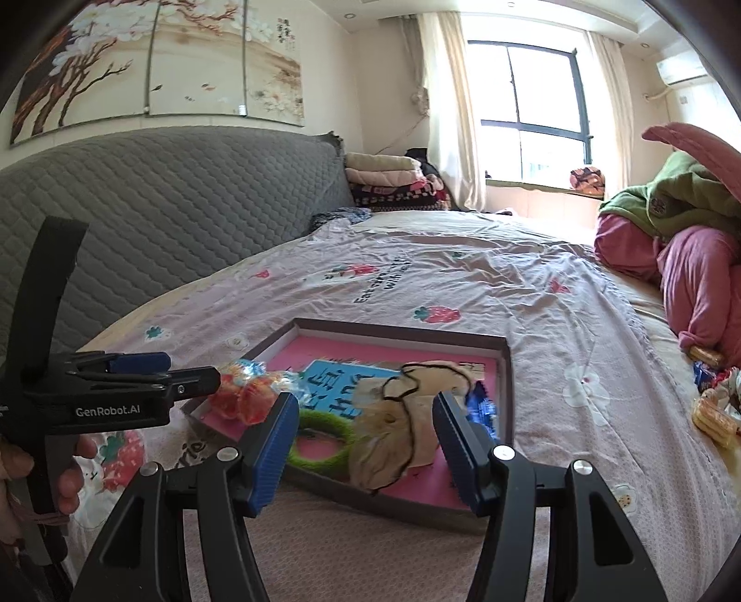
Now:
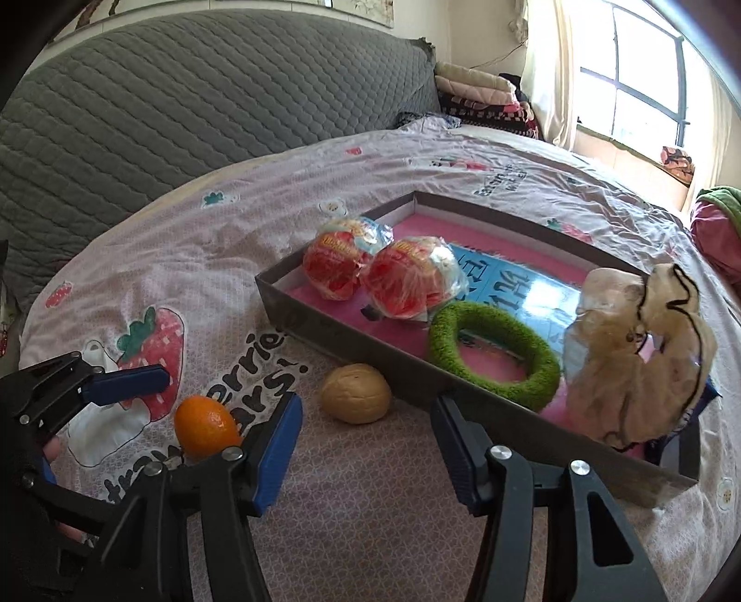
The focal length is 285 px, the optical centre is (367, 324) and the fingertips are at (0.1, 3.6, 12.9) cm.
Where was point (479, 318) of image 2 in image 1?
[311, 420]
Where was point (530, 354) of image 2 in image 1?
[344, 439]
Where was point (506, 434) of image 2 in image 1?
[323, 492]
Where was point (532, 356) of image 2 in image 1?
[346, 440]
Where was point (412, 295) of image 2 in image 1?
[260, 412]
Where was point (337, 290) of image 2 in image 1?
[229, 412]
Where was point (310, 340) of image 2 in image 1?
[220, 445]
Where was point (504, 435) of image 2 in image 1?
[323, 493]
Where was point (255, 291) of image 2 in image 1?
[184, 415]
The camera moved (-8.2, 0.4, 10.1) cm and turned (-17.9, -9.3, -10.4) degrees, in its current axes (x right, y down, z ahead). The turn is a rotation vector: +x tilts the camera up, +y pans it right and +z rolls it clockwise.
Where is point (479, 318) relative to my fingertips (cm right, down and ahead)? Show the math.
Same point in image 1: (311, 420)
Lens distortion: too large to triangulate
Estimated depth: about 15.8 cm
Right of the camera: about 6.5 cm
Down from the camera: about -0.3 cm
Offset = (right, down, depth) - fingertips = (6.5, -0.3, 15.8) - (0.1, 3.6, 12.9) = (6.4, -3.9, 2.9) cm
Would closing now pinch that exact spot? no
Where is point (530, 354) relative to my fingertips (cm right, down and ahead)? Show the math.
Same point in image 1: (344, 439)
Lens distortion: too large to triangulate
Estimated depth: about 13.9 cm
Right of the camera: about 9.0 cm
Down from the camera: about 1.6 cm
Offset = (right, down, depth) - fingertips = (9.0, 1.6, 13.9) - (0.1, 3.6, 12.9) = (8.9, -2.0, 1.0) cm
Would closing now pinch that exact spot? no
